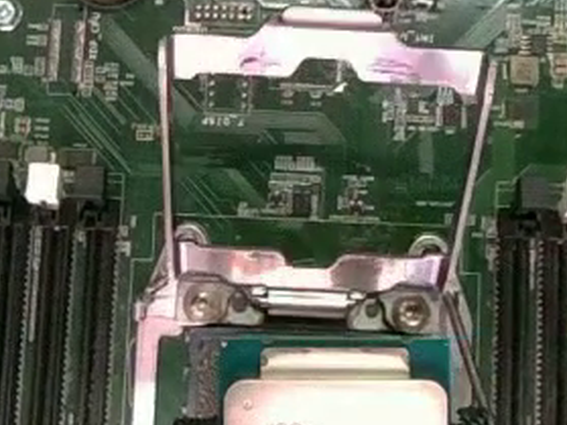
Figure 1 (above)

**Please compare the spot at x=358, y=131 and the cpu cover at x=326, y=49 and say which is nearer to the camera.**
the cpu cover at x=326, y=49

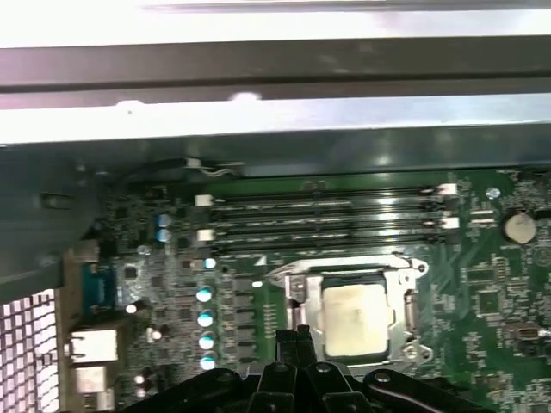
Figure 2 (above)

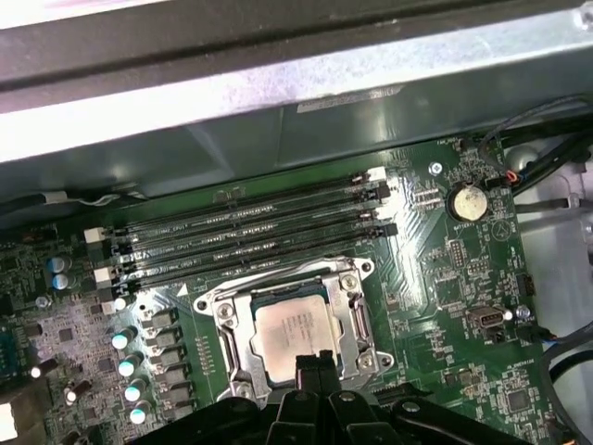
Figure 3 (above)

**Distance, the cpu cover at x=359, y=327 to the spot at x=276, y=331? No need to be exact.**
5 centimeters

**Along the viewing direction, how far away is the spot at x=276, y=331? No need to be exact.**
20 centimeters

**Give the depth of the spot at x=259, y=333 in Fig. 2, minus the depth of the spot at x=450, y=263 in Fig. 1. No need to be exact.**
3 centimeters

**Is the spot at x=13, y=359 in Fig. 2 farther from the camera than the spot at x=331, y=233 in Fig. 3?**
no

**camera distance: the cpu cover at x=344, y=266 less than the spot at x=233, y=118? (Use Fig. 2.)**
no

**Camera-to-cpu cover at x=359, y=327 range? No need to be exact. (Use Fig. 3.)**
20 centimeters

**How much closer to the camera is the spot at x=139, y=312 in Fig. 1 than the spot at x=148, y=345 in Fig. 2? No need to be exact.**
3 centimeters

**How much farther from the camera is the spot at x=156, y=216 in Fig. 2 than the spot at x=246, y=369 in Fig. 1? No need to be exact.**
5 centimeters

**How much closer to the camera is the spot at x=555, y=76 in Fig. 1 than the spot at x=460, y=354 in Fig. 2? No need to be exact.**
3 centimeters

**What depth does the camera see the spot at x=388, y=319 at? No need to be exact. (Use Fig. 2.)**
21 centimeters

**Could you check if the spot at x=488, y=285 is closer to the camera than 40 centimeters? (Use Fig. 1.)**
yes

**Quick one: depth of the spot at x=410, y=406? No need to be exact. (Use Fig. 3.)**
10 centimeters

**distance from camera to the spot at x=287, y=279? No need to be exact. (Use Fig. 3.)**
20 centimeters

